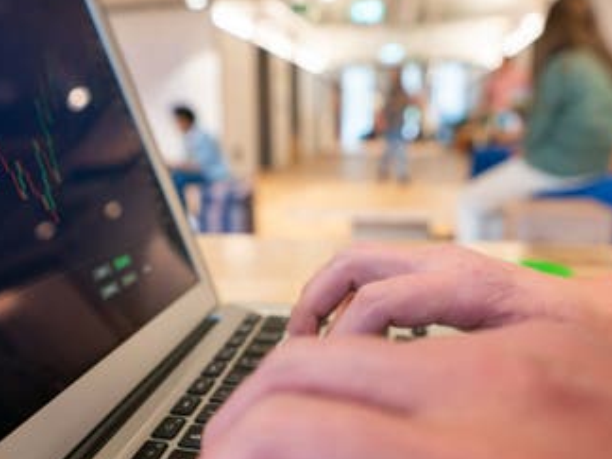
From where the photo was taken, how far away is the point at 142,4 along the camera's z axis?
8.05 metres

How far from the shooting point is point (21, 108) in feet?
1.63

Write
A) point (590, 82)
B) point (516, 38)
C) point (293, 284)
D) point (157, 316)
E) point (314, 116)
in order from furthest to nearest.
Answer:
point (314, 116) > point (516, 38) > point (590, 82) > point (293, 284) > point (157, 316)

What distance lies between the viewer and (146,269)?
59 centimetres

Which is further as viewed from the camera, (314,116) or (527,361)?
(314,116)

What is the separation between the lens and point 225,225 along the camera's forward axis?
2810 millimetres

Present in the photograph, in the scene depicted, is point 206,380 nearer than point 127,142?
Yes

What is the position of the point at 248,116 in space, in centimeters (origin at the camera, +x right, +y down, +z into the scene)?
(-83, -154, 875)

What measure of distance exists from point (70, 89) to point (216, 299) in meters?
0.27

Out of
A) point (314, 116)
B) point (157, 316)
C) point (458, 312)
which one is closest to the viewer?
point (458, 312)

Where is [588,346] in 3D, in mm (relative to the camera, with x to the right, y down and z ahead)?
(130, 55, 283)

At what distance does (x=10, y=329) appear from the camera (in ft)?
1.27

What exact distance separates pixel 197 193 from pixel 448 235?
202 centimetres

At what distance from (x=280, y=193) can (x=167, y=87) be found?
2.21 m

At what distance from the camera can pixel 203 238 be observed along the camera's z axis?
1.27m

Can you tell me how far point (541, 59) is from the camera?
3116mm

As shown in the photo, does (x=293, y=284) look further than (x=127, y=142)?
Yes

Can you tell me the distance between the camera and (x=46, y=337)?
0.42 metres

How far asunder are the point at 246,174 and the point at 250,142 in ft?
2.55

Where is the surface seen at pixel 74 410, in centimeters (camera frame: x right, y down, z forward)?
(-16, 13, 40)

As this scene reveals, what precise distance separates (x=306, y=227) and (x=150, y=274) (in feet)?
14.4

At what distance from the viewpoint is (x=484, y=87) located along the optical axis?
486 inches

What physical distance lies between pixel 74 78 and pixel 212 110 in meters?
7.53
